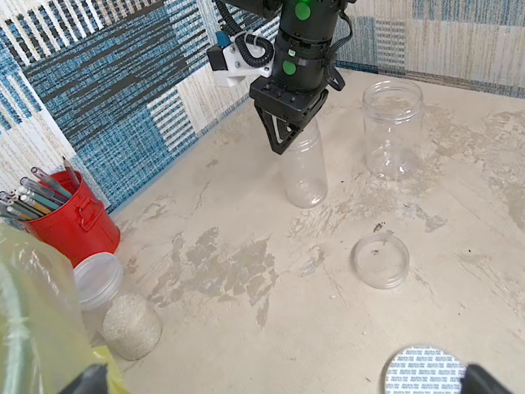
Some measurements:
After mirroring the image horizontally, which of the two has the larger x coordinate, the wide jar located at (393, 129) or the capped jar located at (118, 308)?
the capped jar
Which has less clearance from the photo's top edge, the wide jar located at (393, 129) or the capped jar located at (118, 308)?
the wide jar
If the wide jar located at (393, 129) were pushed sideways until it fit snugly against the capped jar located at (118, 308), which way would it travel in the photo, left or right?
left
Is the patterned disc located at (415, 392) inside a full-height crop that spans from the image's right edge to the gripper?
yes
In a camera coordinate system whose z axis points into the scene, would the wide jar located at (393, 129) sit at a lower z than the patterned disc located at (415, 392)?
no
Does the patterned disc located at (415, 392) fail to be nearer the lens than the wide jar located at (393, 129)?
no
